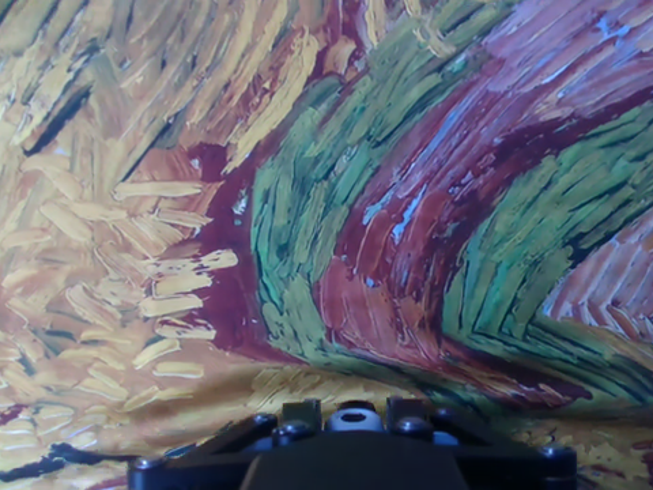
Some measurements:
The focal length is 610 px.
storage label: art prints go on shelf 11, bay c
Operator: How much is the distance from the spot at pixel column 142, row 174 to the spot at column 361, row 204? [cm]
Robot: Roughly 14.6 cm.
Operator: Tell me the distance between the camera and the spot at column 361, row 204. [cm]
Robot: Roughly 40.7 cm.
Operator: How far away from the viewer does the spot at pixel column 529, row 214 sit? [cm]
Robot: Roughly 39.9 cm.
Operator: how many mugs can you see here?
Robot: none at all
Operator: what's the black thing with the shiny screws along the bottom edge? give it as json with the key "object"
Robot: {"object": "gripper"}
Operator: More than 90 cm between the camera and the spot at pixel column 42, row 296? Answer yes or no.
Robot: No.
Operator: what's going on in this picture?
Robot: a black gripper is in front of a painting-like surface with thick yellow, green and dark red brushstrokes.
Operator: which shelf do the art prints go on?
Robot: they go on shelf 11.
